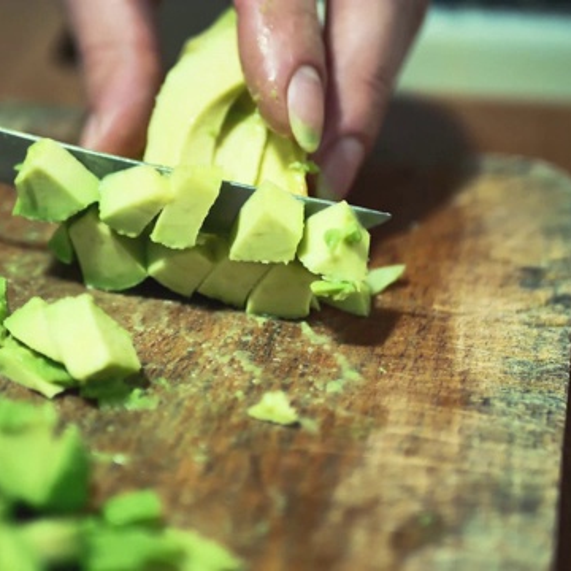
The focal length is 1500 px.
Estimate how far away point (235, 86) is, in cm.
32.7
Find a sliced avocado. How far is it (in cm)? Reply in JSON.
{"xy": [197, 97], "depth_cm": 32.5}
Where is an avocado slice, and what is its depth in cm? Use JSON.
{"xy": [53, 184], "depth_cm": 30.6}
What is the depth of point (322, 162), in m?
0.337
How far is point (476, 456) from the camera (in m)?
0.280
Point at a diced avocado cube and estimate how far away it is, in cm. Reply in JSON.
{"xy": [42, 468], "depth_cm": 25.4}
